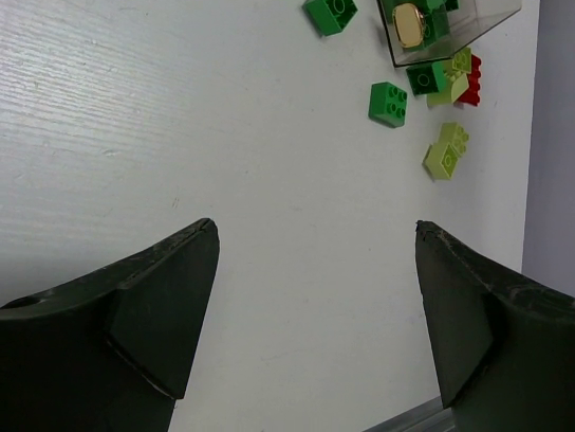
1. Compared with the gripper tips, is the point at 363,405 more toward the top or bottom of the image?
bottom
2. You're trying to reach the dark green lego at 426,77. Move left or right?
right
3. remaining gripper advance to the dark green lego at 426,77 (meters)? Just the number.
0.282
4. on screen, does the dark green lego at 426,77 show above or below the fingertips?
above
